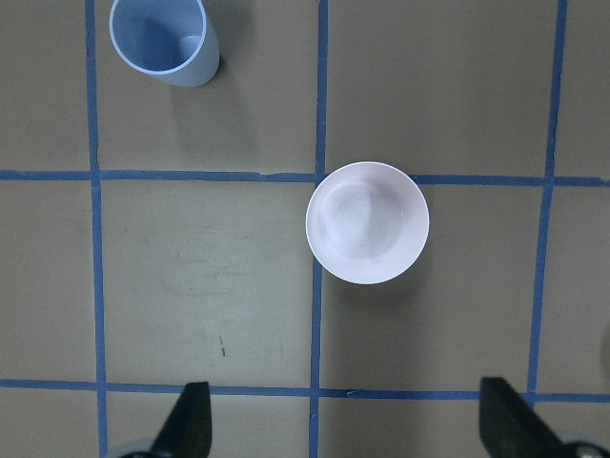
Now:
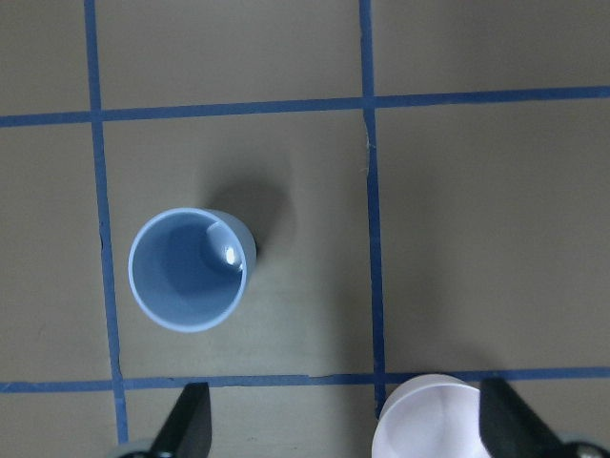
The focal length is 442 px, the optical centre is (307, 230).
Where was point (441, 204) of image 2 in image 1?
[378, 28]
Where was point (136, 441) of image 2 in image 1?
[108, 225]
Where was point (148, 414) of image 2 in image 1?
[120, 203]
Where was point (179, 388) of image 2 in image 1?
[148, 180]
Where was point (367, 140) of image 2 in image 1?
out of view
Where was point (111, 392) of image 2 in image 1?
[89, 181]
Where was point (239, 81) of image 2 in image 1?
out of view
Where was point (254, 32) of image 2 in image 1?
out of view
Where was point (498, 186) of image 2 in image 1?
[425, 15]
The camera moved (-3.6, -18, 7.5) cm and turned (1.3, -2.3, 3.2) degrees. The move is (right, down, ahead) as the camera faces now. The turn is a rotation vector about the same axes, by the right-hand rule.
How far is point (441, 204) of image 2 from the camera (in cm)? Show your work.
In image 1: (378, 28)
Lens distortion: small
Without the rotation = (378, 28) rotated by (-1.3, 2.3, -3.2) degrees = (384, 35)
Disparity in y = 35 - 204 = -169 px
Pixels from centre = 35 - 230 = -195 px
Depth = (focal length × move down - pixels from centre × move ahead) / disparity = (442 × (-18) - (-195) × 7.5) / (-169) = (-7956 - (-1462.5)) / (-169) = -6493.5 / (-169) = 38.4 cm
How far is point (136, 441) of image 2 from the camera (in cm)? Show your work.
In image 1: (108, 225)
Lens distortion: small
Without the rotation = (108, 225) rotated by (-1.3, 2.3, -3.2) degrees = (129, 245)
Disparity in y = 245 - 441 = -196 px
Pixels from centre = 245 - 230 = 15 px
Depth = (focal length × move down - pixels from centre × move ahead) / disparity = (442 × (-18) - 15 × 7.5) / (-196) = (-7956 - 112.5) / (-196) = -8068.5 / (-196) = 41.2 cm
